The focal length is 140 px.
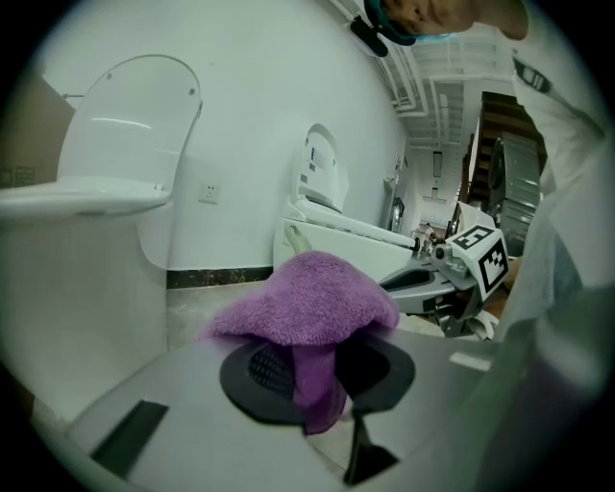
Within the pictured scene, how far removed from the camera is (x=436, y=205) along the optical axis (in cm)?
400.6

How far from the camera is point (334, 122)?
906mm

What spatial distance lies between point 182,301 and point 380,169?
2.152 m

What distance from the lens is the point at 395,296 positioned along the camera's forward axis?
0.524 feet

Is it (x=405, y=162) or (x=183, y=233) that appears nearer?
(x=183, y=233)

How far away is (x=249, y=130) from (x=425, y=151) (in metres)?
3.614

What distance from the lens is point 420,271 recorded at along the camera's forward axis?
19.1 cm

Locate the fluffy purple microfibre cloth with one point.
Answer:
(308,302)

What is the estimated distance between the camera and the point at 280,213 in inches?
32.22

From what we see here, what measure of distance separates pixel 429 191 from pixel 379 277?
5486mm

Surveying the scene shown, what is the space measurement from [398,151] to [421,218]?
12.364 ft

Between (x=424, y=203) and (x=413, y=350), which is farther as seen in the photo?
(x=424, y=203)

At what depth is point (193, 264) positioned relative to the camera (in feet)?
1.850

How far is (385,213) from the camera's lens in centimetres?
200.5

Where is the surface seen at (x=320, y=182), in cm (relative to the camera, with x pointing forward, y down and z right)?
(80.5, -36.5, 7.1)

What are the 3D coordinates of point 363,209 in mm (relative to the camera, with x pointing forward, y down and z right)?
(1499, -389, 602)

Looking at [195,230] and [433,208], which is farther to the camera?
[433,208]

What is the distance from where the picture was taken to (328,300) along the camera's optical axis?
64 mm
